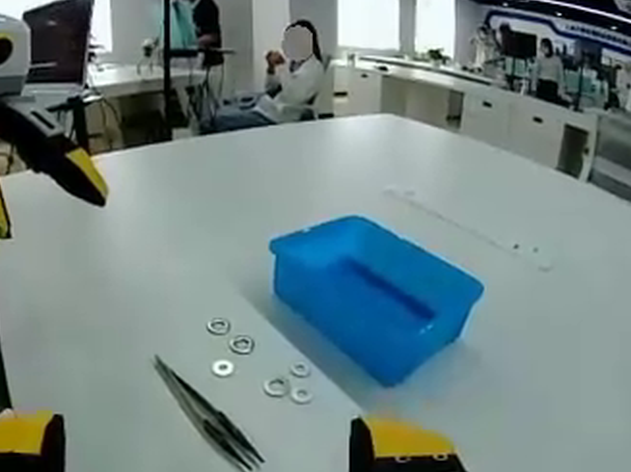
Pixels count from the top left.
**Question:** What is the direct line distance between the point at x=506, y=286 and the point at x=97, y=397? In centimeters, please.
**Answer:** 42.9 cm

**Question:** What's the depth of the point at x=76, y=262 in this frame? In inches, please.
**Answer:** 15.1 in

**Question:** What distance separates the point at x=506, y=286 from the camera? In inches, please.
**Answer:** 17.3 in

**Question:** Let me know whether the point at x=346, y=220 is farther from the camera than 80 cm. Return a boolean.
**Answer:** false

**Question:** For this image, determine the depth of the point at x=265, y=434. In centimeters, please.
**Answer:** 24.4 cm

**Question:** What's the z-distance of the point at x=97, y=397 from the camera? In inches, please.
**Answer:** 9.5 in

